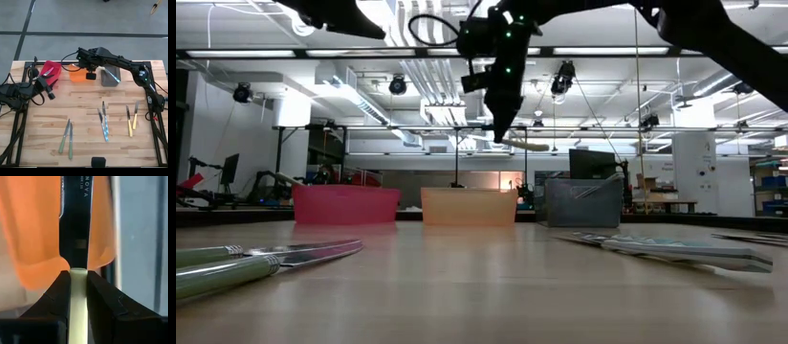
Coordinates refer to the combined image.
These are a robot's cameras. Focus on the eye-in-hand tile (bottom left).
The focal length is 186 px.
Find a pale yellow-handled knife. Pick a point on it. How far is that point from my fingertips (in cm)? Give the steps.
Where the fingertips would meet: at (82, 282), depth ≈ 10.9 cm
Pale yellow-handled knife: at (76, 222), depth ≈ 9.7 cm
Forward = object depth − fingertip depth = 9.7 − 10.9 = -1.2 cm
Right of the fingertips ≈ -0.4 cm
Down from the fingertips ≈ -3.3 cm
Total distance = √(forward² + right² + down²) = √((-1.2)² + (-0.4)² + (-3.3)²) = 3.5 cm
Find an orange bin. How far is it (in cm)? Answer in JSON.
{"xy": [32, 216], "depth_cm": 25.9}
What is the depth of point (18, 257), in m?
0.26
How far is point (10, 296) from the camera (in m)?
0.27
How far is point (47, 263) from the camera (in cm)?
27.4
